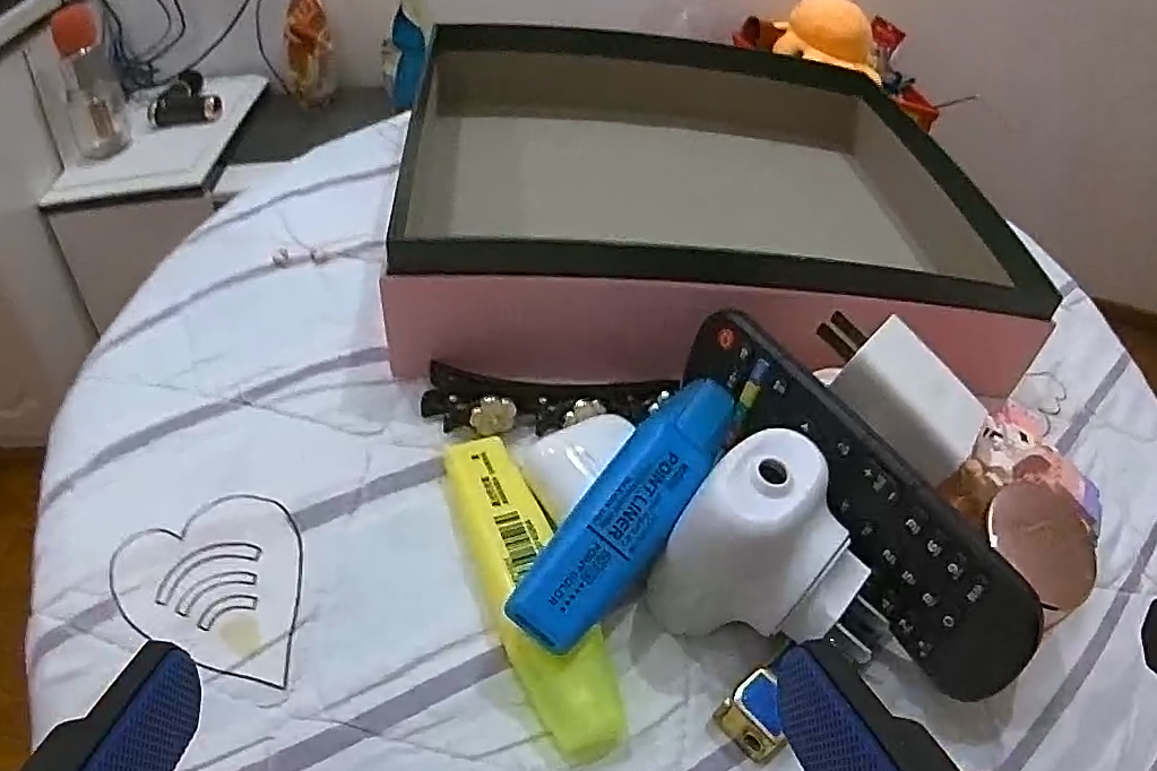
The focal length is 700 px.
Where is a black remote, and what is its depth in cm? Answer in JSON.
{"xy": [953, 601], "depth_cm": 15.7}
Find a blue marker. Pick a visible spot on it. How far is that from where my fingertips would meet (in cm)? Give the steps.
Where the fingertips would meet: at (480, 627), depth ≈ 13.1 cm
Blue marker: at (621, 525), depth ≈ 18.5 cm
Forward = object depth - fingertip depth = 18.5 - 13.1 = 5.4 cm
Right of the fingertips ≈ 3.8 cm
Down from the fingertips ≈ -1.3 cm
Distance = sqrt(forward^2 + right^2 + down^2) = sqrt(5.4^2 + 3.8^2 + (-1.3)^2) = 6.7 cm
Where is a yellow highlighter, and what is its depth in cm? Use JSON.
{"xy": [577, 699], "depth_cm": 17.2}
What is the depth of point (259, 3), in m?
1.005
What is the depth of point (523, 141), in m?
0.368
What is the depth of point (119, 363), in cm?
26.1
